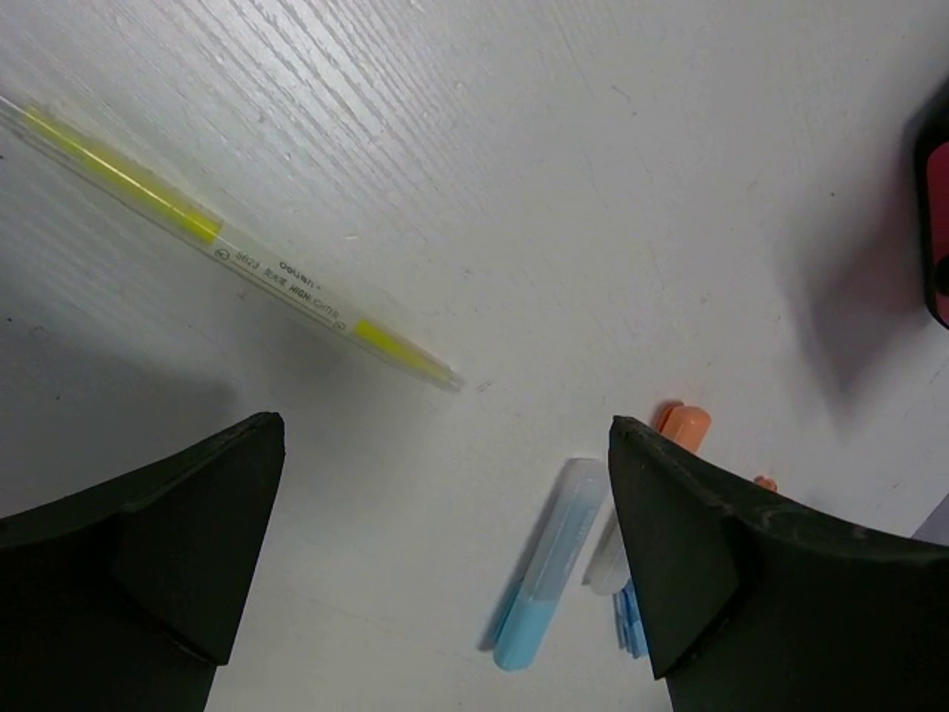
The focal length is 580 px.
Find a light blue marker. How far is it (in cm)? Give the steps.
Pixel: (584, 478)
Edges: (504, 670), (594, 460)
Size in the image = sqrt((594 - 504)**2 + (670 - 460)**2) = 228 px
Physical size ~ 11.8 cm
Distance = focal length * physical size / size in the image = 580 * 11.8 / 228 = 30.0 cm
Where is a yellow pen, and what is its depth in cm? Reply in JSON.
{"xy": [86, 156], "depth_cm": 13.5}
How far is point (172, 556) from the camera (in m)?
0.095
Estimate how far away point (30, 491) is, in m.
0.160
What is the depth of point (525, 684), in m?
0.345
